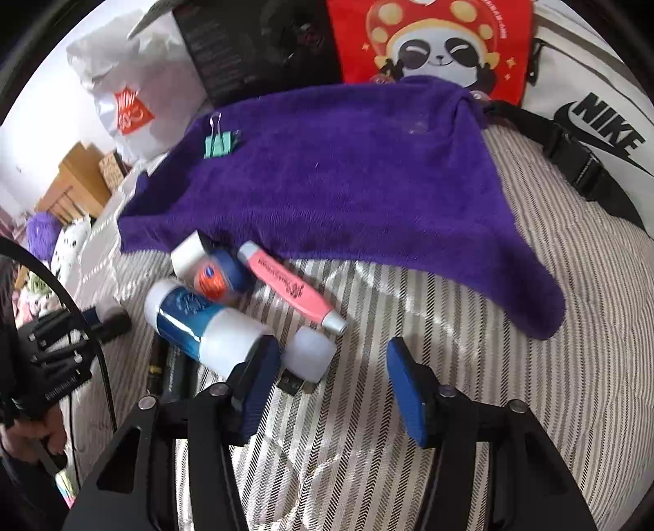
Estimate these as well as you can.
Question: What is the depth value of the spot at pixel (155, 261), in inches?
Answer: 7.8

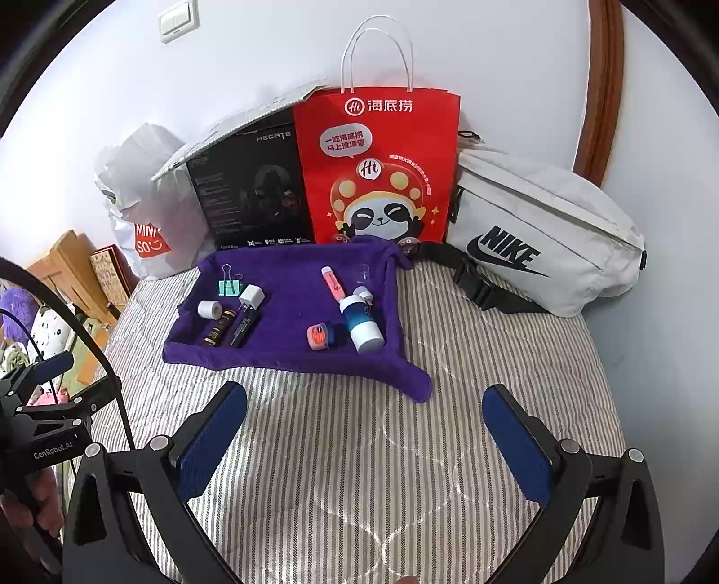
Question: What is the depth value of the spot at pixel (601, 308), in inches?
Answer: 15.0

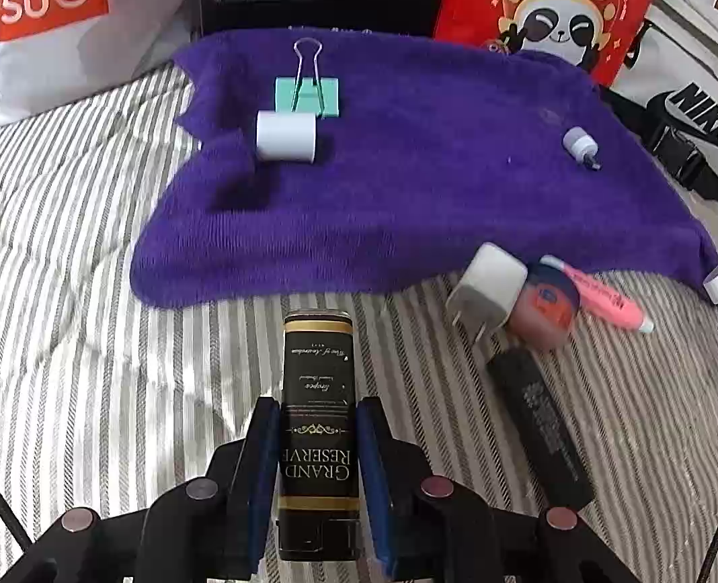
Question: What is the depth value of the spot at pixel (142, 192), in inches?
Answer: 8.0

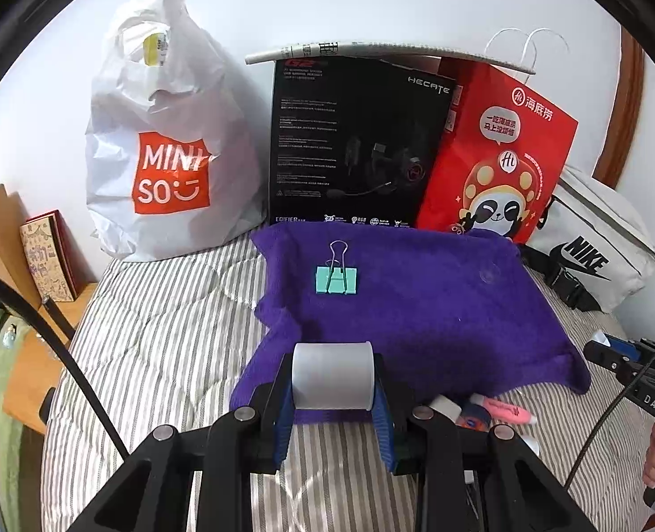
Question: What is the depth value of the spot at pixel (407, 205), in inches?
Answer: 14.3

